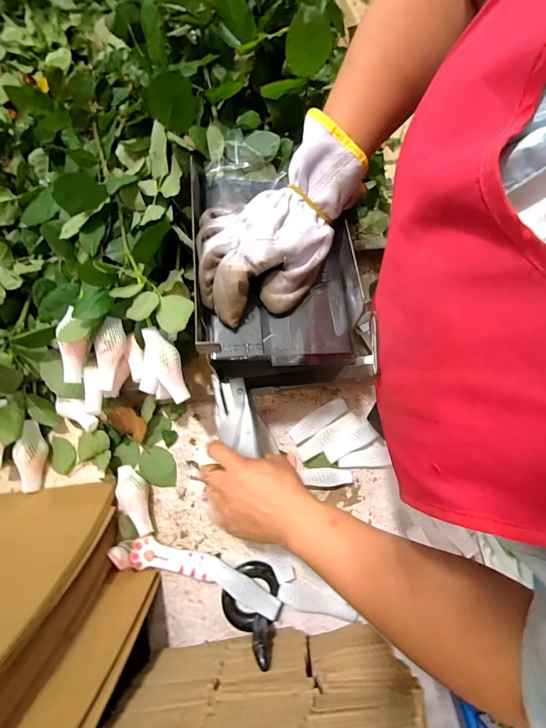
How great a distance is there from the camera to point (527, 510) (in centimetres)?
13.6

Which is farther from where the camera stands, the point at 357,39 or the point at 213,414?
the point at 213,414

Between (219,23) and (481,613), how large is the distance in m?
0.63

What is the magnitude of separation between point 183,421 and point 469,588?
0.36 meters

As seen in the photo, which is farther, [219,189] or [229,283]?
[219,189]

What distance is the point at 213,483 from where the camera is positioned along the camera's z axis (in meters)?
0.35

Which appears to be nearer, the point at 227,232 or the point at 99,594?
the point at 227,232

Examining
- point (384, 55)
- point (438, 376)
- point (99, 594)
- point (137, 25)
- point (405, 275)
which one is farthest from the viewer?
point (137, 25)

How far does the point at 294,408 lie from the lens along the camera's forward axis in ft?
1.53

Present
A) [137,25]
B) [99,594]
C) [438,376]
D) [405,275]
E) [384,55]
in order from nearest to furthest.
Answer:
[438,376] → [405,275] → [384,55] → [99,594] → [137,25]

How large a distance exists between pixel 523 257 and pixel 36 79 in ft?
2.93

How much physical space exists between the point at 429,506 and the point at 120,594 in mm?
355

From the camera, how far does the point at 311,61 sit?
368 millimetres

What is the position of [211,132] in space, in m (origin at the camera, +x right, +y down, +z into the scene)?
(-0.071, -0.269, 0.399)

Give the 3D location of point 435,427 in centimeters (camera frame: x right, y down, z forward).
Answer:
(8.2, 3.2, 16.8)

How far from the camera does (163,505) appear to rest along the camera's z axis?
431 mm

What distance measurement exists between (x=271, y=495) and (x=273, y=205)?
0.886ft

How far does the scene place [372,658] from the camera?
0.31 metres

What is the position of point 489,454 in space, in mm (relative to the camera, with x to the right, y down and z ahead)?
(97, 41, 148)

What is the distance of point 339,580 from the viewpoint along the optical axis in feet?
0.88

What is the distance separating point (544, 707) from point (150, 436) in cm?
42.4

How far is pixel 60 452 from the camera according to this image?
0.46 metres

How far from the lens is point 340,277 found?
1.174 feet
